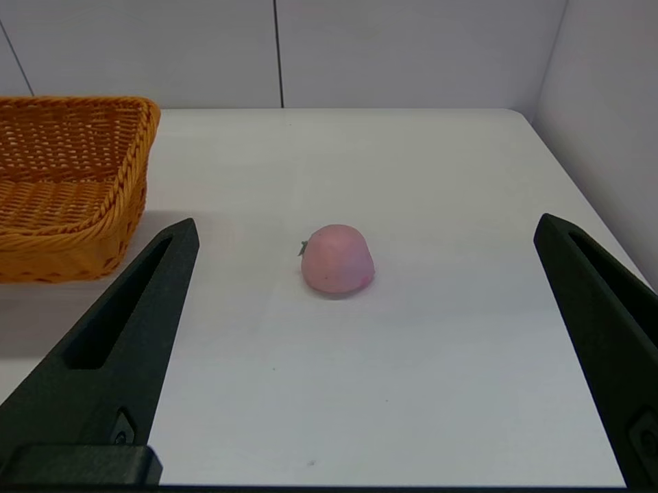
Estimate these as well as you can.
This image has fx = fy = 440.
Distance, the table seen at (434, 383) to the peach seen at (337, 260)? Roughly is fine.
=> ~0.12 m
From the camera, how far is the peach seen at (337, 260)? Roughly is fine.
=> ~0.35 m
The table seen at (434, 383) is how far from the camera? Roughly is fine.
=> ~0.31 m
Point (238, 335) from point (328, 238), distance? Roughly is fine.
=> ~0.10 m
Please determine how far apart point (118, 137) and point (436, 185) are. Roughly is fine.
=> ~0.35 m
